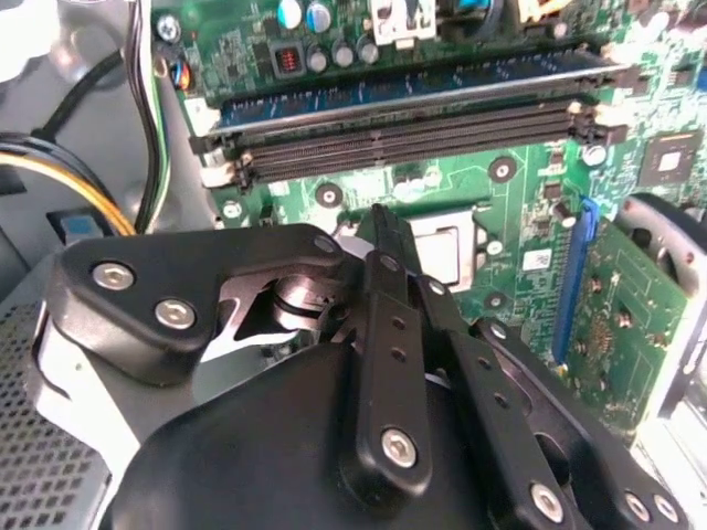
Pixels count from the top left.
distance camera to the point at column 687, row 345 (mm) ... 152
nearer the camera, the point at column 595, row 25 or the point at column 162, row 317 ... point at column 162, row 317
the point at column 245, row 431 range from camera (mm) ... 64
the point at column 639, row 412 depth value (mm) ... 176
